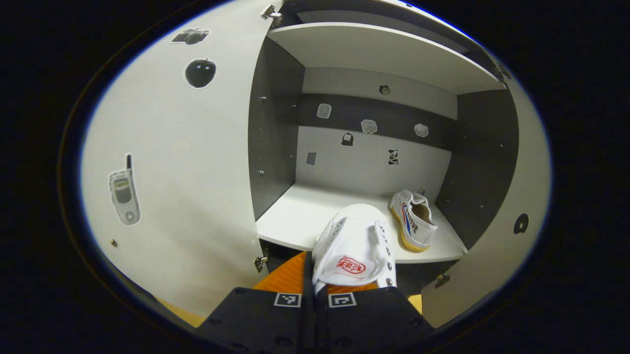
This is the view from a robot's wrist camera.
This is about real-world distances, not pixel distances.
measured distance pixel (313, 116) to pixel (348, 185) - 262 mm
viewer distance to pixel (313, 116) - 420 mm
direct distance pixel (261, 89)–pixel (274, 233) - 300 mm
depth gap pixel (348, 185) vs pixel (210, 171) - 333 mm
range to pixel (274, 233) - 281 mm
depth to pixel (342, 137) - 428 mm
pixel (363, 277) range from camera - 88 mm
